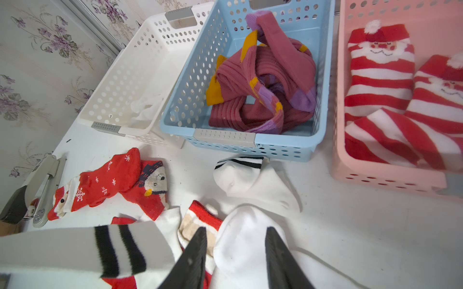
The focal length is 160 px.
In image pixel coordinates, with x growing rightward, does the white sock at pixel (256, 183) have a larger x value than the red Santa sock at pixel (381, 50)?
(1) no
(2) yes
1
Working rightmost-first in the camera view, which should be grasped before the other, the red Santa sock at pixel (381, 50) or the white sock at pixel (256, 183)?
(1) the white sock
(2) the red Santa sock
2
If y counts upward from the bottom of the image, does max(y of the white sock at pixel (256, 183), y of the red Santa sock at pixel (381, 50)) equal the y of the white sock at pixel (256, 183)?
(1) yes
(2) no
2
